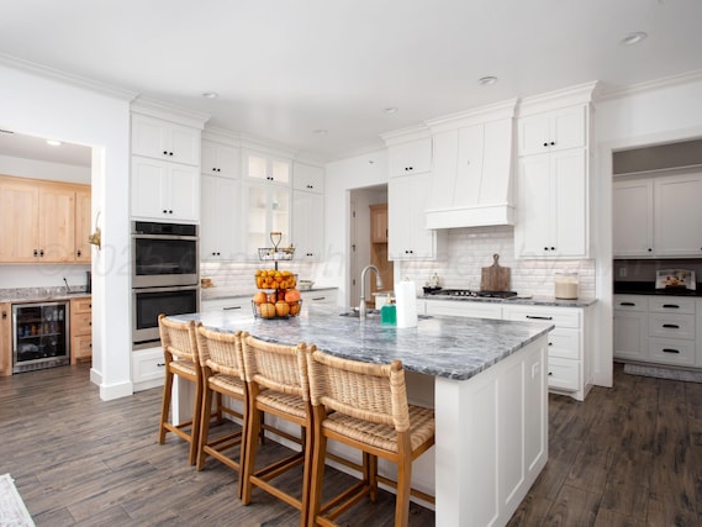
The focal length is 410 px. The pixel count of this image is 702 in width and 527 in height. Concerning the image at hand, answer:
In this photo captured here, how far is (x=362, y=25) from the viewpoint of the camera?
2.93 metres

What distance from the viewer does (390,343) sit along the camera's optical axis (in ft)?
6.78

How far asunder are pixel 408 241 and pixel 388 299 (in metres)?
2.75

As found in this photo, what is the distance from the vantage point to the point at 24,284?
5.68 meters

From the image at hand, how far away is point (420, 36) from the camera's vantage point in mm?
3083

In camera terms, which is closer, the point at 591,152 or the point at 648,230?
the point at 591,152

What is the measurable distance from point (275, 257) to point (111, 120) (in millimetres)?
2472

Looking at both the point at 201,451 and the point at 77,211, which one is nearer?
the point at 201,451

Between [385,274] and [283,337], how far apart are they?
517cm

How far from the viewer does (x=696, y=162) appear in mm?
5122

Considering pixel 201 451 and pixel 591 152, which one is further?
pixel 591 152

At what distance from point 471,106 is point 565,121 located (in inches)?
37.8

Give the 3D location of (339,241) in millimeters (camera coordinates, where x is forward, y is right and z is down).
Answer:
(6605, -180, -356)

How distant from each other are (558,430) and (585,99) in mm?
3061

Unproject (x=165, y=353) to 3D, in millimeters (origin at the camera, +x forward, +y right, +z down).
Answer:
(2904, -1311, 638)

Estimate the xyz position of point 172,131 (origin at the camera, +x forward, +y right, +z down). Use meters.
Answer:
(4.47, -1.95, -1.44)

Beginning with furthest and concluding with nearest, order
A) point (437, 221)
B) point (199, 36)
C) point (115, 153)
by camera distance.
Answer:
1. point (437, 221)
2. point (115, 153)
3. point (199, 36)

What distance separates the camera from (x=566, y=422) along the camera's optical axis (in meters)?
3.33

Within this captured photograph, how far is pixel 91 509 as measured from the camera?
2.19 meters

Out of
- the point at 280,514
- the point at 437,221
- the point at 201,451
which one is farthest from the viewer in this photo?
the point at 437,221

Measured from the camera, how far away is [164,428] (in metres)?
2.97

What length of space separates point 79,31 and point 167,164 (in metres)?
1.57

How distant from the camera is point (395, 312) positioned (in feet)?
8.74
